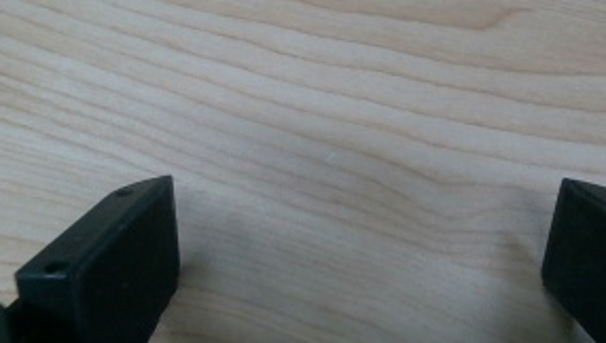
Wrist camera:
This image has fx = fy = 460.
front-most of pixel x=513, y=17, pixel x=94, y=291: pixel x=94, y=291
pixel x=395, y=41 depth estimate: 13.4 cm
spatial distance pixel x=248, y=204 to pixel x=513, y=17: 9.7 cm
